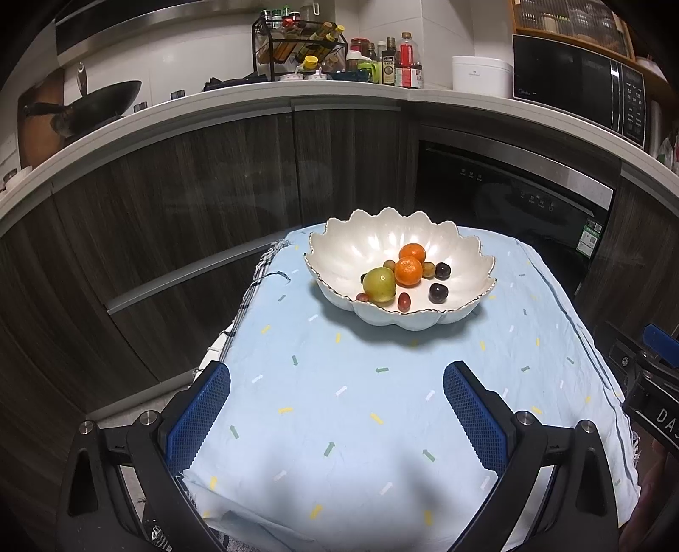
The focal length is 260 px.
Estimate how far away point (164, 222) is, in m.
0.472
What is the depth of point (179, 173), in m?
0.437
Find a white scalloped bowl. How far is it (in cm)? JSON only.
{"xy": [458, 254], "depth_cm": 41.0}
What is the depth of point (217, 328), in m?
0.698
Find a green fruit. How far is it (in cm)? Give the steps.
Location: (379, 284)
Opposite edges: (363, 289), (395, 284)
Size in the image = √((395 - 363)² + (289 - 284)²) = 32 px
Actual size ≈ 4.4 cm
Distance = focal length · actual size / size in the image = 260 · 4.4 / 32 = 35.8 cm
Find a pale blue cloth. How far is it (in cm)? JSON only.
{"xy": [361, 407], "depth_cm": 24.9}
